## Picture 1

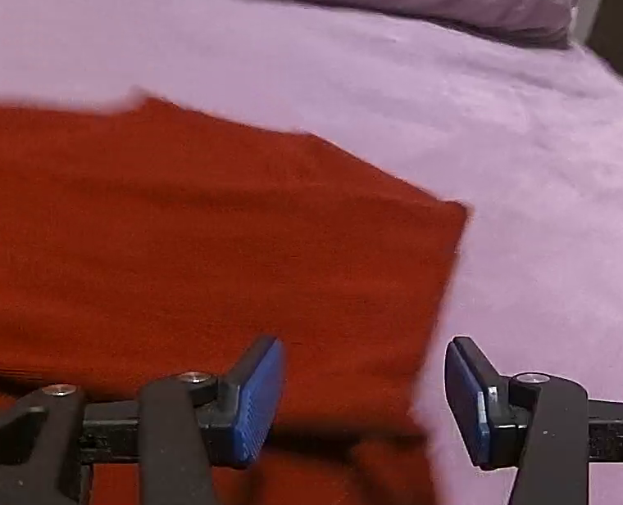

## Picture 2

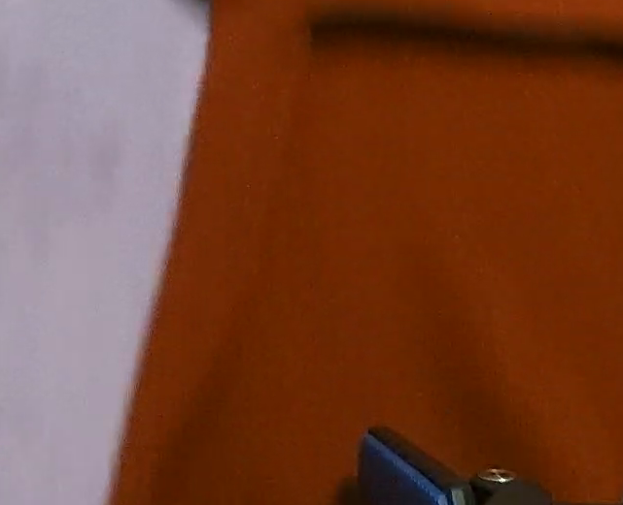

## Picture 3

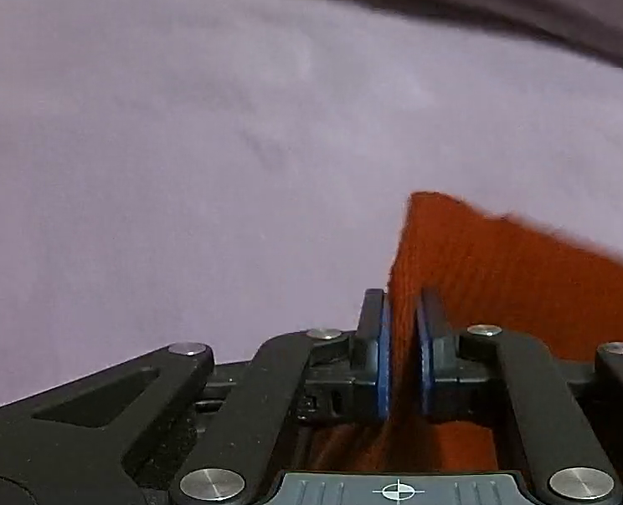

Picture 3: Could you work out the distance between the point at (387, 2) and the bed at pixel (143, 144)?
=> about 36.4 cm
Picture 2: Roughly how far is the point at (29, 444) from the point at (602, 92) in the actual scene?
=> about 25.7 cm
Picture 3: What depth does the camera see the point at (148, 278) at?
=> about 32.4 cm
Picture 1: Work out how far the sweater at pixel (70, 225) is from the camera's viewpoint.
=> about 25.0 cm
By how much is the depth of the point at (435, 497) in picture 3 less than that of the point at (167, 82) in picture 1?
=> 34.8 cm
